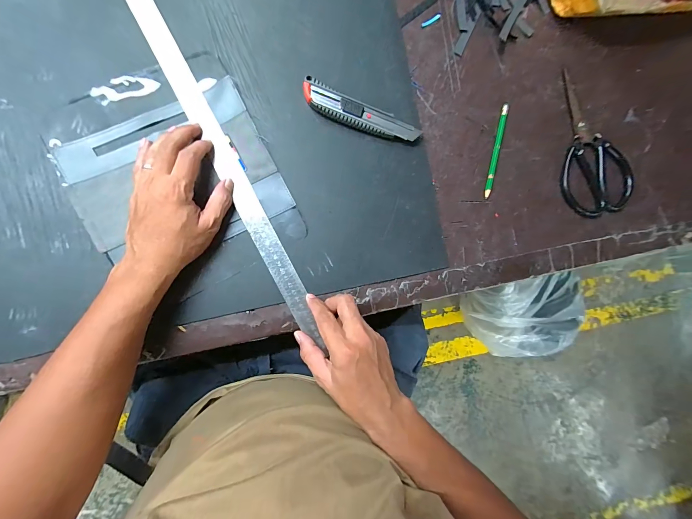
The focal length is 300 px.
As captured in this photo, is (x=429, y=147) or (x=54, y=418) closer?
(x=54, y=418)

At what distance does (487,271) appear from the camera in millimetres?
417

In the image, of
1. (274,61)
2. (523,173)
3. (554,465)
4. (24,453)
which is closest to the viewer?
(24,453)

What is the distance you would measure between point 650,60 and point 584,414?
1.434 m

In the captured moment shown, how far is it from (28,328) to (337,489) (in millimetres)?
368

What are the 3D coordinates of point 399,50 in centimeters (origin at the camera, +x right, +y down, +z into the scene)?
(7.4, -28.8, 41.4)

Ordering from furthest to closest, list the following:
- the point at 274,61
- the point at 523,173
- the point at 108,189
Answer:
the point at 523,173 → the point at 274,61 → the point at 108,189

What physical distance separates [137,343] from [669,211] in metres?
0.756

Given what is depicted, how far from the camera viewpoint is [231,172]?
1.200 ft

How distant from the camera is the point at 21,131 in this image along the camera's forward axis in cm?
33.7

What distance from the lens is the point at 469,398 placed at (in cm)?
123.8

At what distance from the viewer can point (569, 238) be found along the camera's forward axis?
44.0cm

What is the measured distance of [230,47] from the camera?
377mm

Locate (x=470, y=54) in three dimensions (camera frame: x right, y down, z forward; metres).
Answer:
(0.178, -0.293, 0.430)

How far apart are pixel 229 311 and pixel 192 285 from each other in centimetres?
5.3

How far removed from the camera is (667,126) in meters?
0.477

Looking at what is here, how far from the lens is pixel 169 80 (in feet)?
1.176

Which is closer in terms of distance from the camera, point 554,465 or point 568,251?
point 568,251

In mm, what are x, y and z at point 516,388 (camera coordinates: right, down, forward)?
(722, 545, 1272)

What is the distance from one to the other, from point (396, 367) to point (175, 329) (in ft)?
1.059

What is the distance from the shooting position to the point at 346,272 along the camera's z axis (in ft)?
1.260

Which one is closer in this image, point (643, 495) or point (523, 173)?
point (523, 173)

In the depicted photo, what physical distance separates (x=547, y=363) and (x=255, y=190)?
1479 mm
